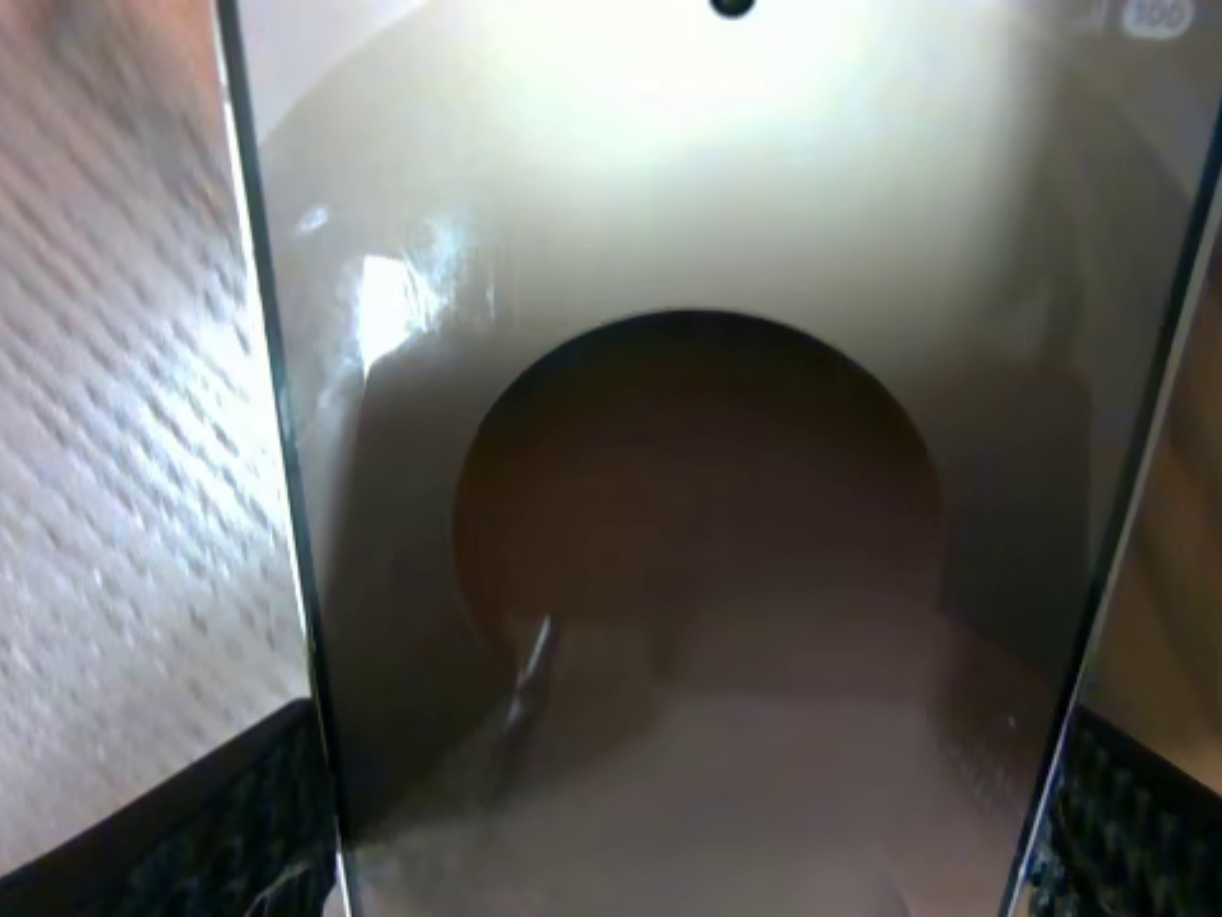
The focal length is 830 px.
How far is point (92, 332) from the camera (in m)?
0.080
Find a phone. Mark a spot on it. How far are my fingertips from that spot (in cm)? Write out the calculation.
Where the fingertips would meet: pixel (681, 751), depth ≈ 9.5 cm
Phone: pixel (729, 266), depth ≈ 7.7 cm
Ahead = object depth − fingertip depth = 7.7 − 9.5 = -1.8 cm
Right of the fingertips ≈ 0.5 cm
Down from the fingertips ≈ -5.2 cm
Straight-line distance = √(ahead² + right² + down²) = √((-1.8)² + 0.5² + (-5.2)²) = 5.5 cm
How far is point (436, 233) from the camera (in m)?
0.076
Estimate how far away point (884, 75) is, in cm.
7.2
